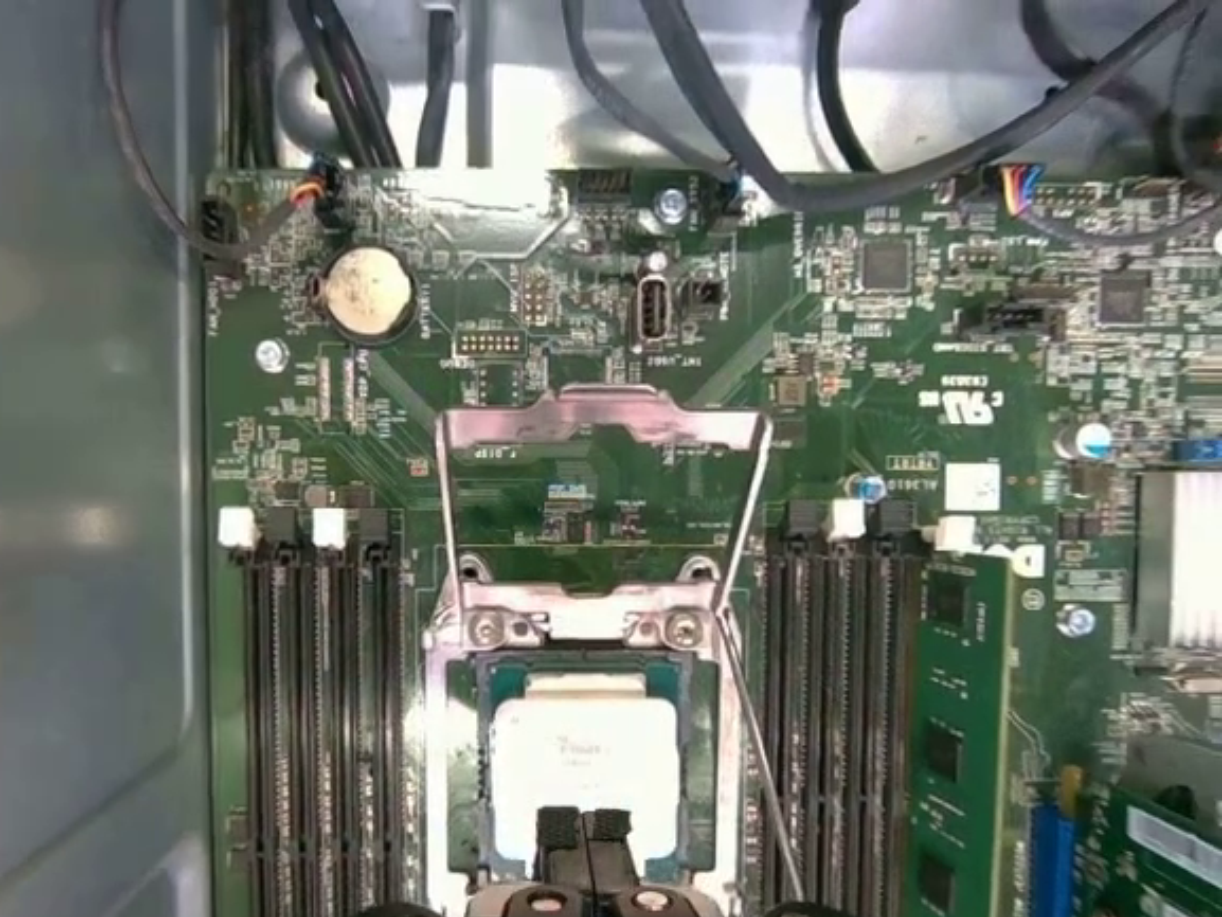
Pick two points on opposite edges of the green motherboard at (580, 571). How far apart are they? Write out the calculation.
Physical span ≈ 22.4 cm
Endpoints: (210, 567), (1133, 577)
Span in pixels = √((1133 - 210)² + (577 - 567)²) = 923 px
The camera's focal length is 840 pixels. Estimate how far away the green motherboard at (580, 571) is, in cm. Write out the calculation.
Depth = focal length · physical span / span in pixels = 840 · 22.4 / 923 = 20.4 cm
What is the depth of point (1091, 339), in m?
0.20
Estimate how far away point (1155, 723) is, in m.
0.20
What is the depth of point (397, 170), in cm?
19.8
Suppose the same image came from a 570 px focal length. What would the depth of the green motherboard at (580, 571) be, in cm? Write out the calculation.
Depth = focal length · physical span / span in pixels = 570 · 22.4 / 923 = 13.8 cm
